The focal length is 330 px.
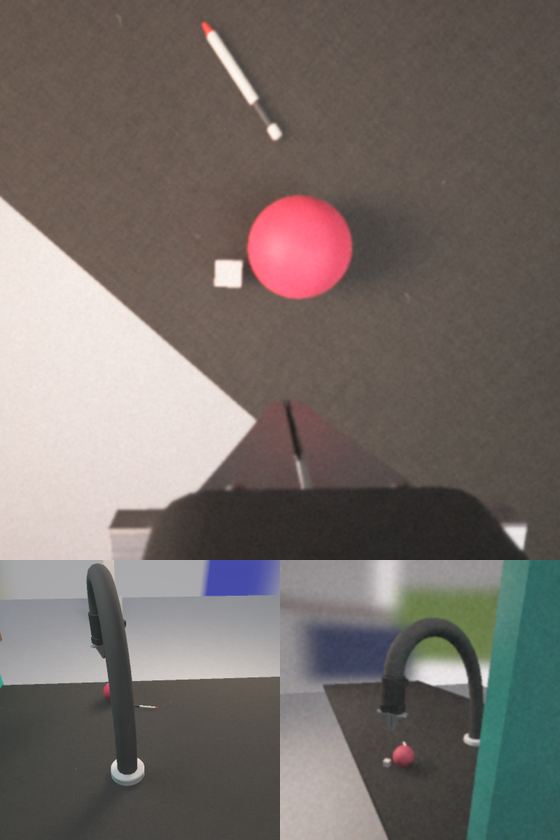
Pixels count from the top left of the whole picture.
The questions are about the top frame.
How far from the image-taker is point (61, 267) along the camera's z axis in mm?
982

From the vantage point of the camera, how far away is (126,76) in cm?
24.0

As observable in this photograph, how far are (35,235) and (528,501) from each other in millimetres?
1213

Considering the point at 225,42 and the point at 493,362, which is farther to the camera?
the point at 493,362

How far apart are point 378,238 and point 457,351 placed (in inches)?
4.59

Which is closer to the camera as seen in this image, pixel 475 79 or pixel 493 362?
pixel 475 79

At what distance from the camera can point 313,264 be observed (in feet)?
0.659

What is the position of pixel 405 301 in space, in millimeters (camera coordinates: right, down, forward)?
(101, 17, 280)

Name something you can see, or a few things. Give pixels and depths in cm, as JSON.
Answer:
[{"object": "ball", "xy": [299, 246], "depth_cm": 19.8}, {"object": "block", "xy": [227, 271], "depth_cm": 24.8}, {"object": "pen", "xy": [241, 82], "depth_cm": 24.0}]

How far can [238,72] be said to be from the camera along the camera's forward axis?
0.784 ft

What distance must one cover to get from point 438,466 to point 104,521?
130.6cm

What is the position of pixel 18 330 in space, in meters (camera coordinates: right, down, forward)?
(-0.843, 0.162, 1.002)

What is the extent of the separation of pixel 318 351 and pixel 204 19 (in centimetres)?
26.8

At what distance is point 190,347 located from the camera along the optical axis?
27.5 cm

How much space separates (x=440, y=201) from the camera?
0.884 feet

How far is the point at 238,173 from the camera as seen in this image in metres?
0.256

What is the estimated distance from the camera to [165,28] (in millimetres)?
238
